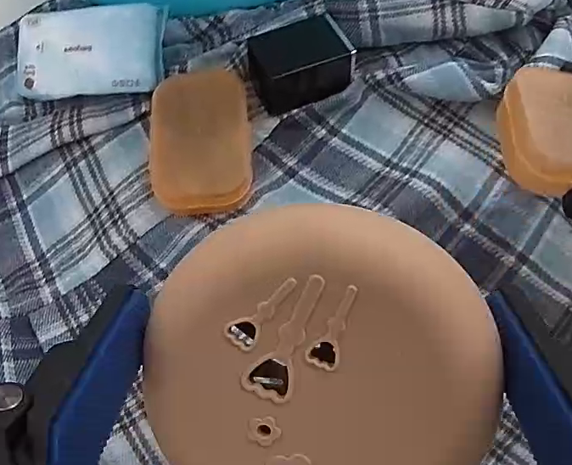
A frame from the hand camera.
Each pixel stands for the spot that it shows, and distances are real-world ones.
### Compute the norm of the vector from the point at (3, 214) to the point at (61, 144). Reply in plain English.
As the crow flies, the point at (3, 214) to the point at (61, 144) is 0.045 meters.

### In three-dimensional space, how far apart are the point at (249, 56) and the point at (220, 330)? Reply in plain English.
In the real scene, the point at (249, 56) and the point at (220, 330) are separated by 0.159 meters, point to point.

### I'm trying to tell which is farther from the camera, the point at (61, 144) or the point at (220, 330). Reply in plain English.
From the camera's viewpoint, the farther of the point at (61, 144) and the point at (220, 330) is the point at (61, 144).

